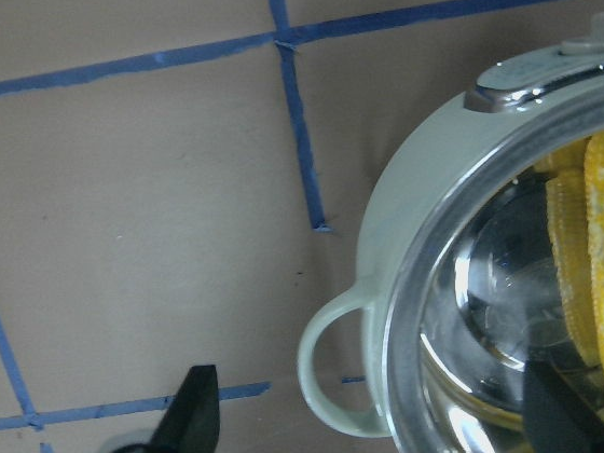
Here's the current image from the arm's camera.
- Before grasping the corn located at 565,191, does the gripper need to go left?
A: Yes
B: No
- B
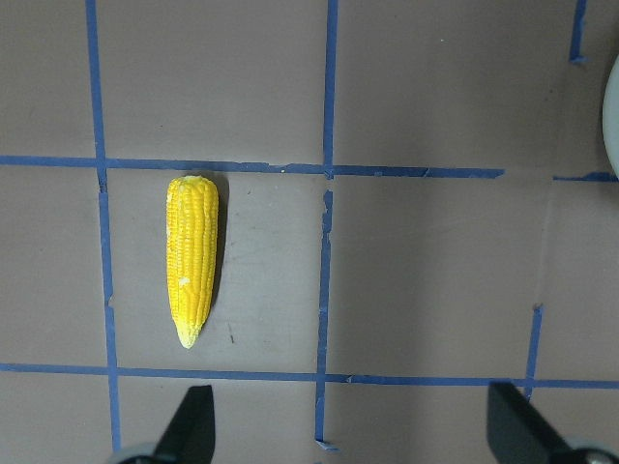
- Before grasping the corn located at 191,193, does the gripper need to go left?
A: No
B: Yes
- B
